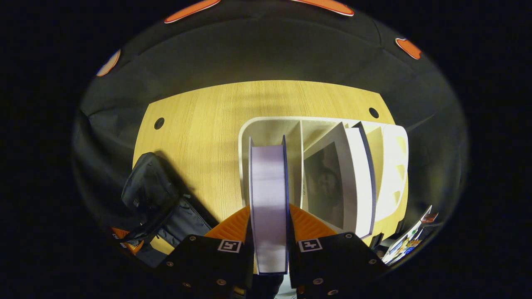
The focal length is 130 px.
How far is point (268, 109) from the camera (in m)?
0.382
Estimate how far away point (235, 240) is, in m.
0.069
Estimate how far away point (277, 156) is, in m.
0.133
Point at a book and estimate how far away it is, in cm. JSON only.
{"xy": [269, 199], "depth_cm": 12.0}
